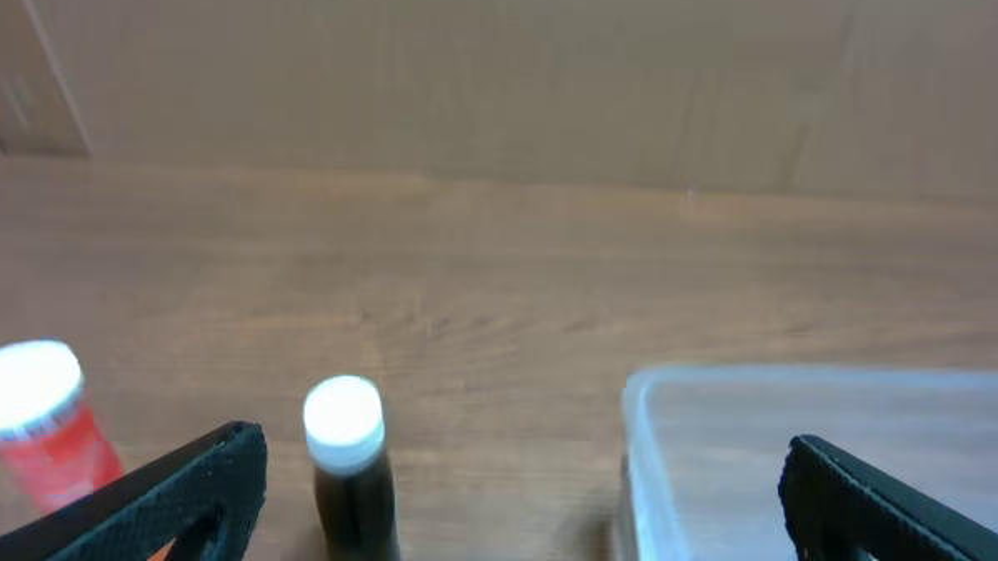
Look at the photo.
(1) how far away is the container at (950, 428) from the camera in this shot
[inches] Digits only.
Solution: 11.2
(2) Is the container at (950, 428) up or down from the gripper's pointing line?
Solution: down
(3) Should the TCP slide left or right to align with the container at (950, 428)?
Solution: right
